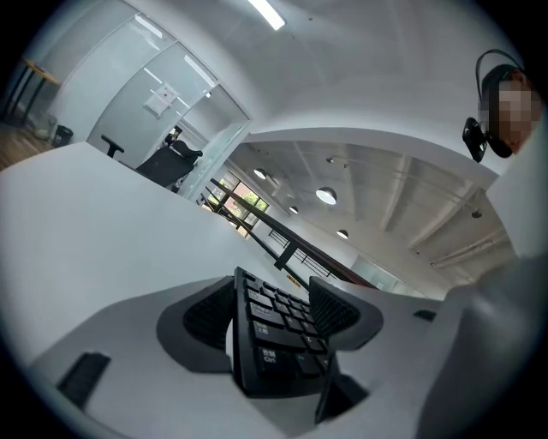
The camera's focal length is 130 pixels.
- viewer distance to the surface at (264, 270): 585 mm
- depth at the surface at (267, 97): 2037 mm
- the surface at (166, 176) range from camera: 856 mm
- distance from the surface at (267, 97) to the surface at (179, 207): 2798 mm
